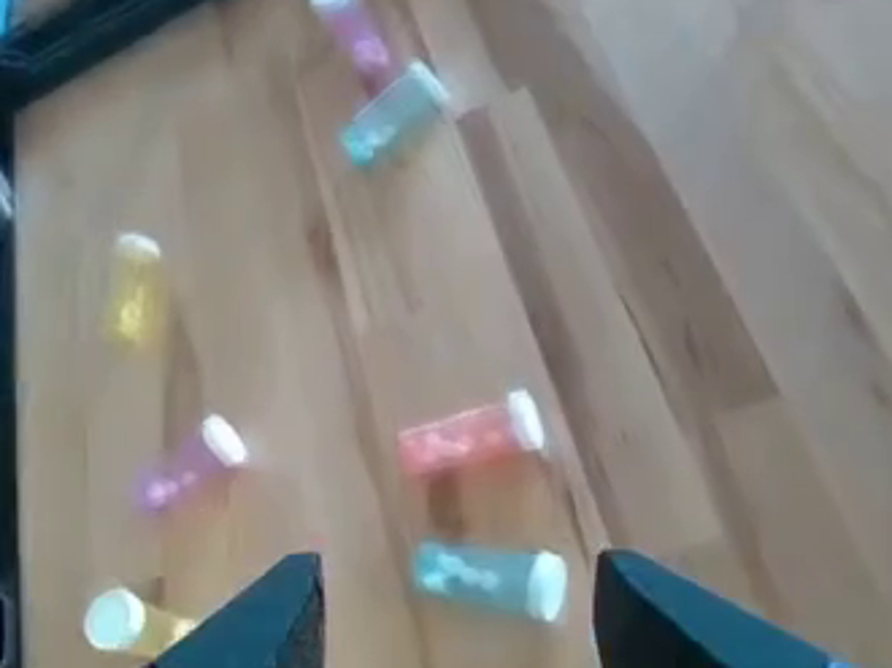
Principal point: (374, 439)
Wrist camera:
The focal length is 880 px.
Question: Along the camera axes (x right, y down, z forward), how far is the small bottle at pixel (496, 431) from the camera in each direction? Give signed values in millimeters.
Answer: [48, -2, 408]

